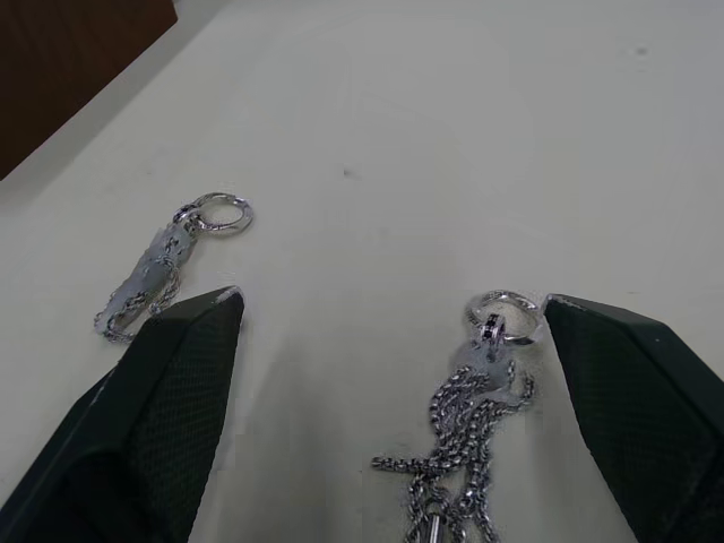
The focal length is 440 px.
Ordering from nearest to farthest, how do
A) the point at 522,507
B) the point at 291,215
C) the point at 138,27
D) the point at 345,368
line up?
the point at 522,507, the point at 345,368, the point at 291,215, the point at 138,27

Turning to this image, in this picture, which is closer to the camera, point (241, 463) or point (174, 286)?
point (241, 463)

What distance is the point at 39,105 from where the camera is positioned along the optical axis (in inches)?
7.21

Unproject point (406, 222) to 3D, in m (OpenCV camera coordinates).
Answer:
(0.015, -0.016, 0.146)

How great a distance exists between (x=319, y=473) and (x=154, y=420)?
0.05m

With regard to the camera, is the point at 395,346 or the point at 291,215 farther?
the point at 291,215

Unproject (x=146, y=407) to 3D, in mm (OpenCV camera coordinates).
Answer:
(-28, 18, 59)

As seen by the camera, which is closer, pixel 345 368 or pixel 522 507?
pixel 522 507

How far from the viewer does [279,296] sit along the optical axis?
12.8 centimetres

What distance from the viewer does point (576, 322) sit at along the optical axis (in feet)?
0.29

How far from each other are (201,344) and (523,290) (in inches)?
3.51

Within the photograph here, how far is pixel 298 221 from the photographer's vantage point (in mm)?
148

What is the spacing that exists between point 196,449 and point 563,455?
3.04 inches

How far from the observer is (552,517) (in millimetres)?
90

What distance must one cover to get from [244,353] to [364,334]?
3.2cm

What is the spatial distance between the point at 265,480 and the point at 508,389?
0.197ft

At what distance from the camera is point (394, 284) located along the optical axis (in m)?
0.13

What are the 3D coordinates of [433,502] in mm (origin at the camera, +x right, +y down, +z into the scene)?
(16, 49, 92)

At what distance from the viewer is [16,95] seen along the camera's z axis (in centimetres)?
17.3

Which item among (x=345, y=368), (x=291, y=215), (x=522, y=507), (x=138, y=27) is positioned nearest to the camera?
(x=522, y=507)

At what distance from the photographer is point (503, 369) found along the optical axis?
11.0 centimetres

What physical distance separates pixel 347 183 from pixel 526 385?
91 mm

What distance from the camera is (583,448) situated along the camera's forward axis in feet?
0.32
